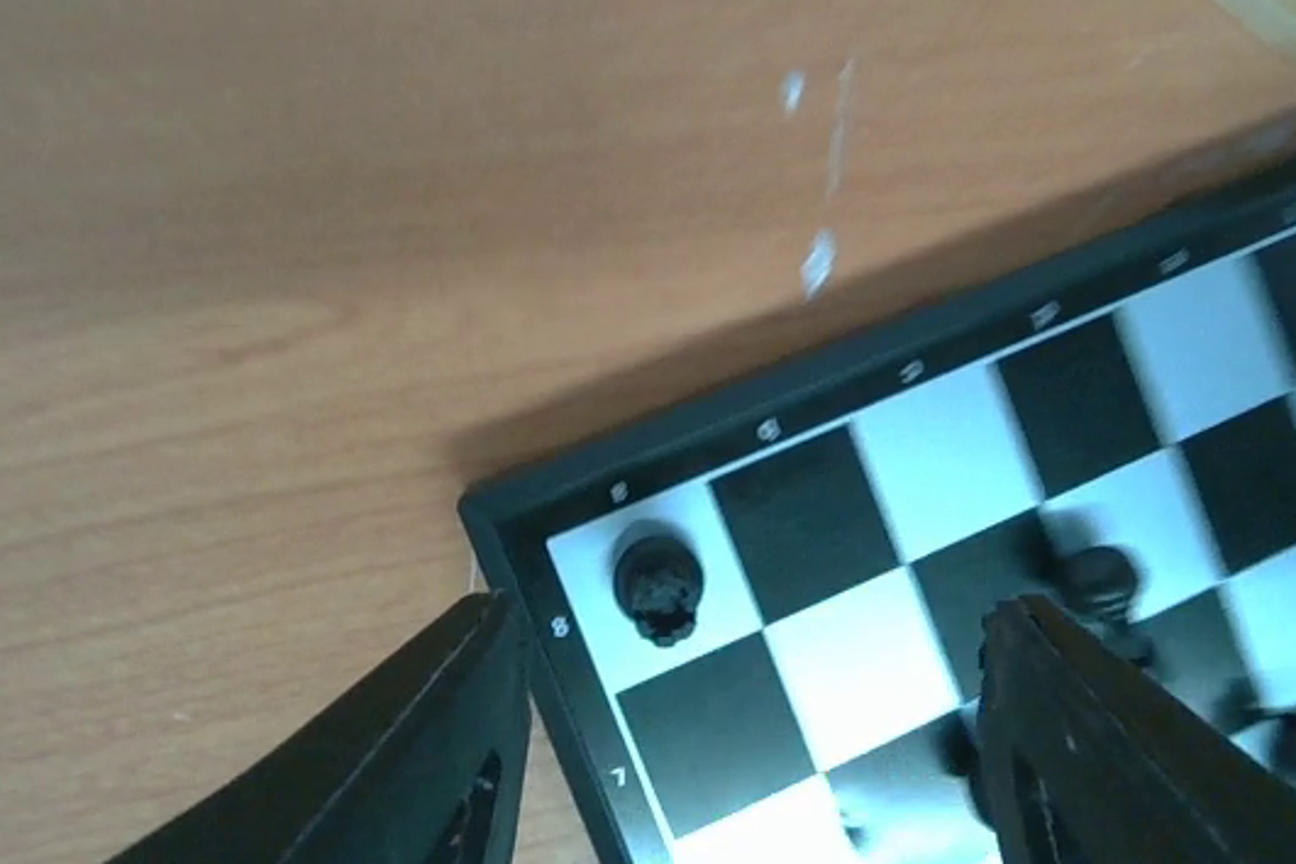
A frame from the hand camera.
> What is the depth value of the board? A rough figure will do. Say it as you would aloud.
eight inches
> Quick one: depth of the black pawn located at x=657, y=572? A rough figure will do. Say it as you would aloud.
seven inches
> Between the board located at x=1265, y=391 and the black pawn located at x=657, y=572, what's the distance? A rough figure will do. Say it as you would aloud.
five inches
